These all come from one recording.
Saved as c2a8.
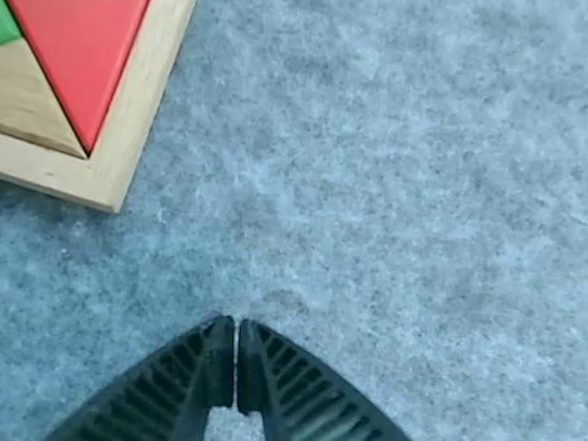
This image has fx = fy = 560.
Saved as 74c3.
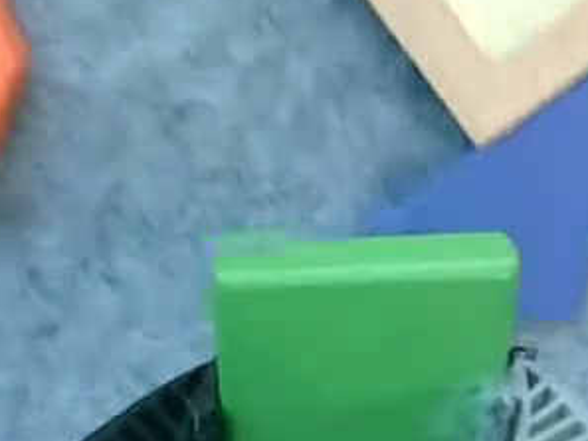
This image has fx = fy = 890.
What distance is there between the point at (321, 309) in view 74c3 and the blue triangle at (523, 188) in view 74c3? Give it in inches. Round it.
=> Estimated: 2in.
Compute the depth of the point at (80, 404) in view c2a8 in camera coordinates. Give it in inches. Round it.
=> Its depth is about 5in.
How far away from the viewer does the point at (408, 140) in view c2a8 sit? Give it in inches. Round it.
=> 6in or so.
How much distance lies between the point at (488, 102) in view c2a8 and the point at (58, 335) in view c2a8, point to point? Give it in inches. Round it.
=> approx 5in
